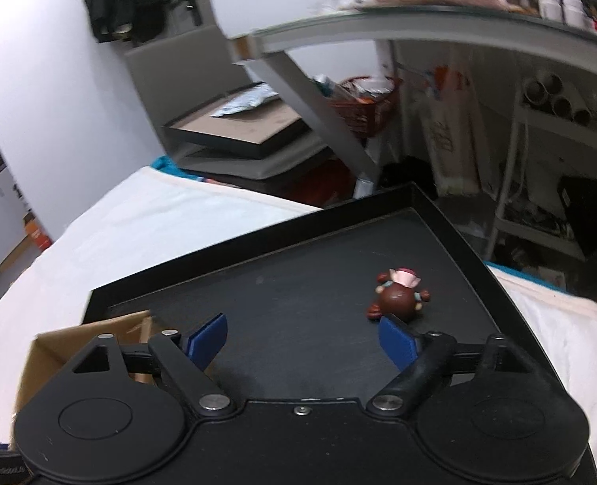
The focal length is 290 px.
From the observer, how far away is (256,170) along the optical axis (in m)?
0.533

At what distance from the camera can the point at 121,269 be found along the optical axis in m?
0.375

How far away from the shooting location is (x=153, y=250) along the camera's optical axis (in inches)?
15.16

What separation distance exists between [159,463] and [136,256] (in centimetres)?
41.2

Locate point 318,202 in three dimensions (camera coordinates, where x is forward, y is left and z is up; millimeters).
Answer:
(706, -48, 98)

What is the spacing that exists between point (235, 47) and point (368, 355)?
370 mm

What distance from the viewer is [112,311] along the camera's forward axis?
30.8 centimetres

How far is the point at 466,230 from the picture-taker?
775mm

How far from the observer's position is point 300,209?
1.184 ft

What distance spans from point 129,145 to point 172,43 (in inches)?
34.49

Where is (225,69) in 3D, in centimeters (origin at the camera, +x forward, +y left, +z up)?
(83.4, 24.3, 57.3)

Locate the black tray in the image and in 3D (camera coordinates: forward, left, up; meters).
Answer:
(294,286), at (0.276, 0.004, -0.041)

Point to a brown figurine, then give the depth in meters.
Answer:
(398, 298), 0.212 meters

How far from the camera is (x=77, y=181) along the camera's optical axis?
1.202 m

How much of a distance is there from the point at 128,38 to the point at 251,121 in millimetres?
1096

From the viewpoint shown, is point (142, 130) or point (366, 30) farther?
point (142, 130)

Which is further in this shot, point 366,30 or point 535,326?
point 366,30

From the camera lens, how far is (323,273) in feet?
0.913

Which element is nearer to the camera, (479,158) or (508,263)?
(479,158)
